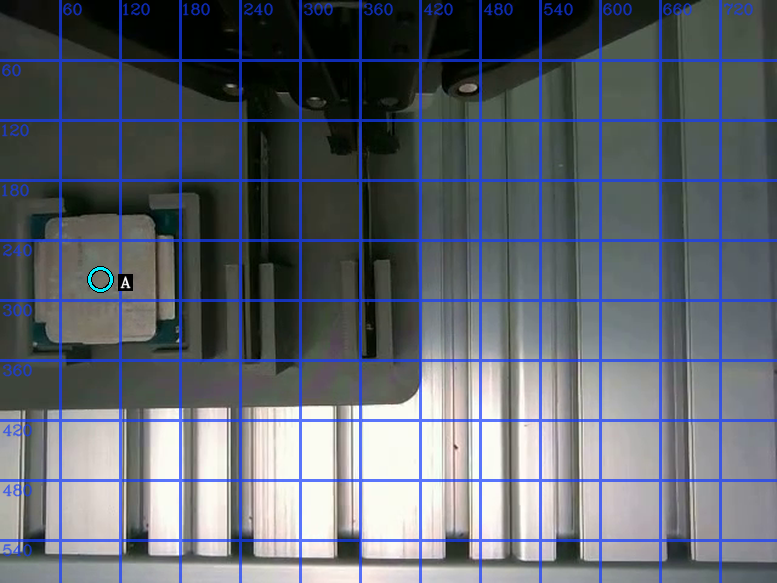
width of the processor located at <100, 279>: 5.0 cm
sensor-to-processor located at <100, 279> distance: 15.5 cm
